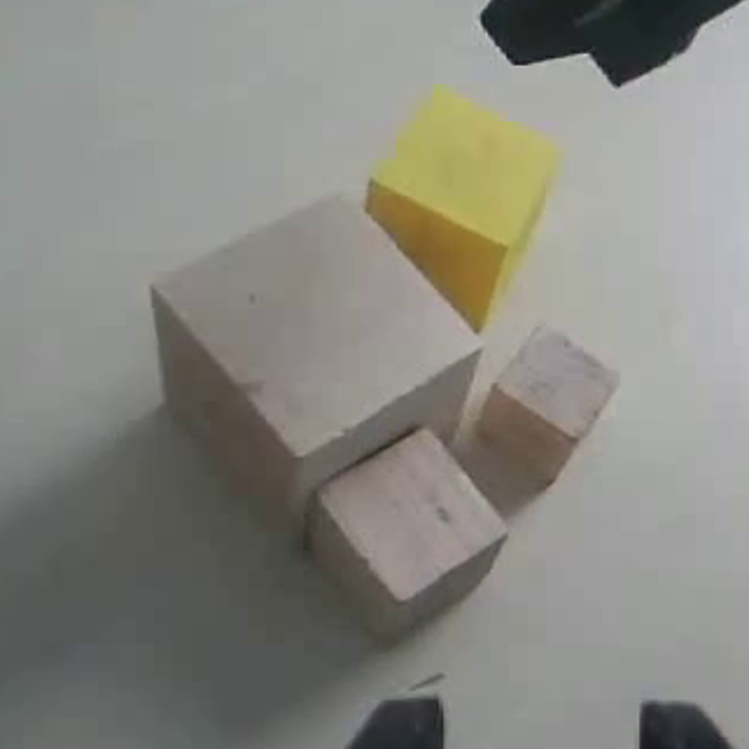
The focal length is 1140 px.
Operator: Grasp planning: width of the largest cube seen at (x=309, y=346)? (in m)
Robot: around 0.103 m
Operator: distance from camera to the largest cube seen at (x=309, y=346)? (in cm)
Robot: around 38.4 cm
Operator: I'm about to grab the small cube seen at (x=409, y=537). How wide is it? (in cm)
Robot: around 6.1 cm
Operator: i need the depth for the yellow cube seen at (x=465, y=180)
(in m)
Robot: around 0.454 m
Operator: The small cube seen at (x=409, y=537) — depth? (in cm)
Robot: around 39.6 cm
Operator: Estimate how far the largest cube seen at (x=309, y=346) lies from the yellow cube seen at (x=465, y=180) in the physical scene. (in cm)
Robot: around 11.2 cm
